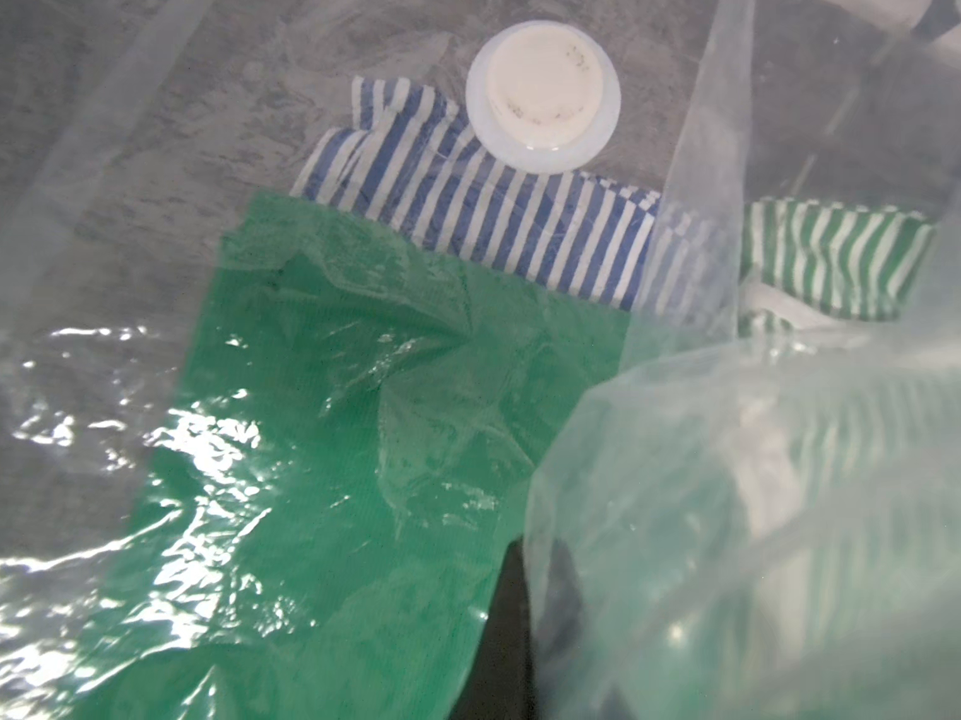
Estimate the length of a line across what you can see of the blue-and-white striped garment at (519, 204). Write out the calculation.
True span ~ 14.2 cm
Edge pixels: (333, 129), (644, 255)
Apparent span = sqrt((644 - 333)**2 + (255 - 129)**2) = 336 px
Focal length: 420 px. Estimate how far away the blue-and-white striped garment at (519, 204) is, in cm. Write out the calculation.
Depth = focal length * true span / apparent span = 420 * 14.2 / 336 = 17.8 cm
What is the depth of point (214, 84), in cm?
16.2
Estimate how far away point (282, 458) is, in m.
0.156
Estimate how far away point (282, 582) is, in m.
0.155
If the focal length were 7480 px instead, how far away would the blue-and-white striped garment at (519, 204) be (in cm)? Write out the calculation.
Depth = focal length * true span / apparent span = 7480 * 14.2 / 336 = 316.1 cm
